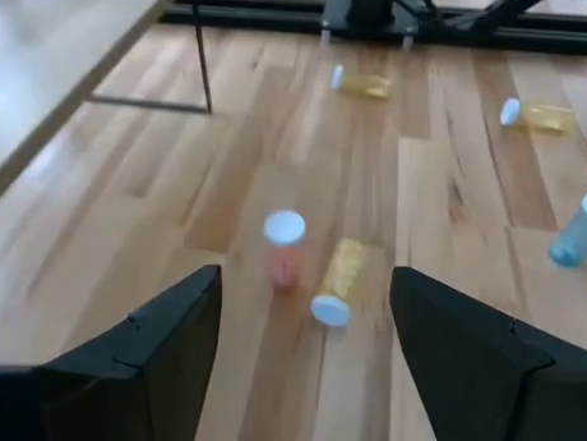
From the gripper's fingertips, which is farther away: the yellow bottle at (539, 116) or the pink bottle at (283, 228)?
Options: the pink bottle | the yellow bottle
the yellow bottle
one word, left or right: which side of the yellow bottle at (539, 116) is the white cap at (329, 308) on in the picture?
Options: right | left
left
Relative to the photo, should the yellow bottle at (539, 116) be pushed down or up so it arrives at the white cap at (329, 308)?
Options: up | down
down
With respect to the yellow bottle at (539, 116), where is the white cap at (329, 308) in depth from the camera: closer or farther?
Options: closer | farther
closer
